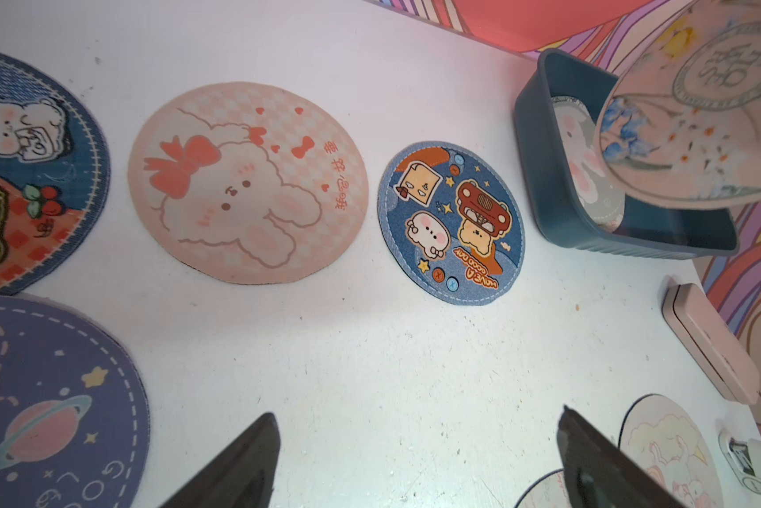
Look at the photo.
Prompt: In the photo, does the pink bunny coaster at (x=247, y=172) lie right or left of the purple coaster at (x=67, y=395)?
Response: right

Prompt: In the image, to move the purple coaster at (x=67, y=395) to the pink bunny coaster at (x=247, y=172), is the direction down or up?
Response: up

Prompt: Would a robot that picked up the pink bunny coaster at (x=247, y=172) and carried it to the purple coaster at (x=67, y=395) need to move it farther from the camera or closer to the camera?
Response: closer

